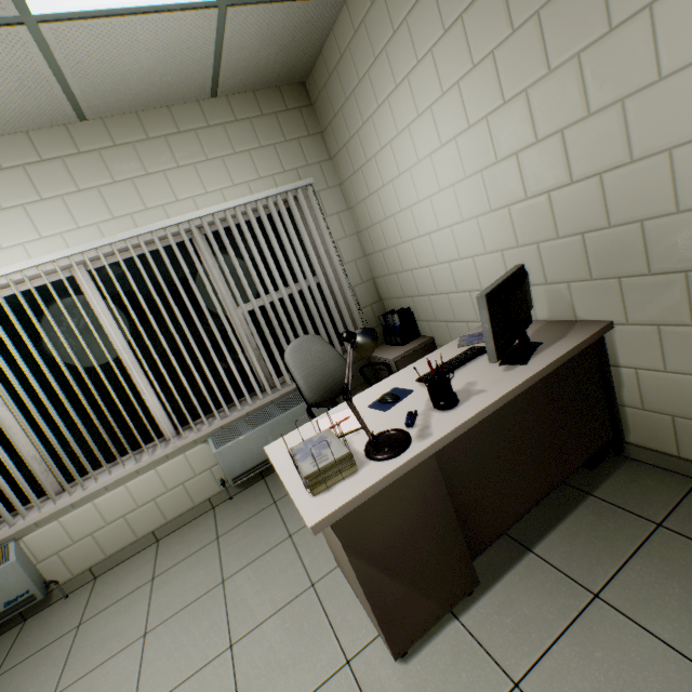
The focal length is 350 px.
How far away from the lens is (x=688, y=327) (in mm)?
1543

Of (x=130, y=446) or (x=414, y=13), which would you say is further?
(x=130, y=446)

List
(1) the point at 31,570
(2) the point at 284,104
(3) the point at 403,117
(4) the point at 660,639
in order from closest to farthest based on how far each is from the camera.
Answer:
(4) the point at 660,639, (3) the point at 403,117, (1) the point at 31,570, (2) the point at 284,104

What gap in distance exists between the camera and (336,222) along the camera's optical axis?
351cm

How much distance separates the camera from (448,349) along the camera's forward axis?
90.0 inches

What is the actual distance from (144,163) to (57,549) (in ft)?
10.4

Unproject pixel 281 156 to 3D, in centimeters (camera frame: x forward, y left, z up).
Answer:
(324, 60, 177)

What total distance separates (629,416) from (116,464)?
12.5 ft

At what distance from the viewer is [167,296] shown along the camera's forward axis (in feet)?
10.2

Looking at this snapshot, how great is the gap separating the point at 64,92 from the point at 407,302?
296cm

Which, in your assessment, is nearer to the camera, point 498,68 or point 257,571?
point 498,68

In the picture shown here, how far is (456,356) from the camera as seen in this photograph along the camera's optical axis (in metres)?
2.07

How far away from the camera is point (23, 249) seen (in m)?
2.53

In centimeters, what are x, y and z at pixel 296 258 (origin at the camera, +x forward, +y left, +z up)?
(355, 50, 89)

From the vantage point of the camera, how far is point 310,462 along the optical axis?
4.57ft

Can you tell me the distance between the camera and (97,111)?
2.56 m

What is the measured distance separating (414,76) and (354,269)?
5.66ft

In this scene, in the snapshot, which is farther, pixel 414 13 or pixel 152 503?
pixel 152 503

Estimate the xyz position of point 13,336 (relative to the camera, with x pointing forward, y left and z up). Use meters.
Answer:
(2.68, 2.58, 0.07)

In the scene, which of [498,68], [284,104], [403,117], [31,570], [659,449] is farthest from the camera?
[284,104]

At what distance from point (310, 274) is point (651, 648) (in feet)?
10.0

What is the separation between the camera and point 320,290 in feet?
11.9

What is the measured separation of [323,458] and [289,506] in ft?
5.59
